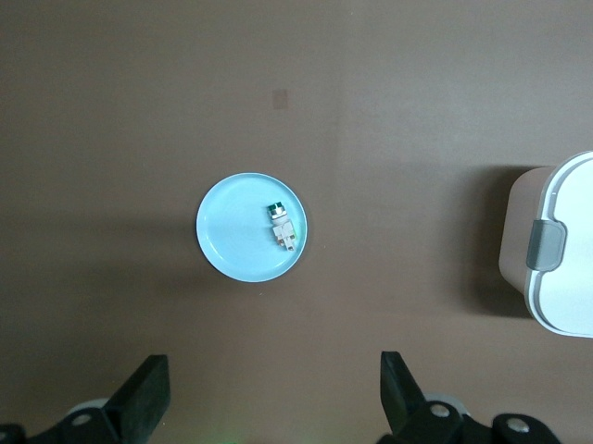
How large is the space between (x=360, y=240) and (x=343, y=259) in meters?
0.045

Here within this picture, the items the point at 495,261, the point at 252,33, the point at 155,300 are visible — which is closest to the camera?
the point at 252,33

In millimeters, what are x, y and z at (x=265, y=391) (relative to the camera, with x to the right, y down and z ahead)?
(-63, 308, 663)

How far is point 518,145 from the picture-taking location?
0.566m

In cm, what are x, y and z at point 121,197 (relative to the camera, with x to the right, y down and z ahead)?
(-30.4, -4.9, 61.0)

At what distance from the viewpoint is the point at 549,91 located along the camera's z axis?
550mm

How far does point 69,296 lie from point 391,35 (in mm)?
707

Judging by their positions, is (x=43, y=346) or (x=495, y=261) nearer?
(x=495, y=261)

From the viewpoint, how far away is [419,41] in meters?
0.546

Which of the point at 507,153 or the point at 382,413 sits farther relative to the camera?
the point at 382,413

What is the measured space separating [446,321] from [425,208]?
0.204 metres

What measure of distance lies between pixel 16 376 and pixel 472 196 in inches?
35.20

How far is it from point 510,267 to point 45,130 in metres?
0.777

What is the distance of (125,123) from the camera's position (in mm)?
588

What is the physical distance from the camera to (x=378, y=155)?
0.579 m

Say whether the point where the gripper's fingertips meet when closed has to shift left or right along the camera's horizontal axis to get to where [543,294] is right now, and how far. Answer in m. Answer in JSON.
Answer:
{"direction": "right", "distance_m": 0.321}

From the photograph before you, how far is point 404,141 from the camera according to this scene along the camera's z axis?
1.881ft

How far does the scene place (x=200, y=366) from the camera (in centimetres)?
66.0

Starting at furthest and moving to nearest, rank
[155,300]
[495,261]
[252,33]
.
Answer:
[155,300]
[495,261]
[252,33]

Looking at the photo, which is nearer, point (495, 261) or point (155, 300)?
point (495, 261)

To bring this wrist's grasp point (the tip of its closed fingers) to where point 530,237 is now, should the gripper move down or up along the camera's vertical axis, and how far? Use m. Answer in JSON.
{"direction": "up", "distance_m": 0.048}

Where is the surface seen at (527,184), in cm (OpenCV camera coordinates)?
(32.7, -6.0, 51.0)

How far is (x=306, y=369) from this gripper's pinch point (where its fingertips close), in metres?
0.527

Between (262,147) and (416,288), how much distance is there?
0.352 meters

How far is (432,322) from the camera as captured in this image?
62.4 cm

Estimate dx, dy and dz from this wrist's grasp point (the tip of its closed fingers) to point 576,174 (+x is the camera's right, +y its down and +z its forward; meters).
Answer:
(0.344, -0.125, 0.264)

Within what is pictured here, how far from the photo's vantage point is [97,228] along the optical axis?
2.040 ft
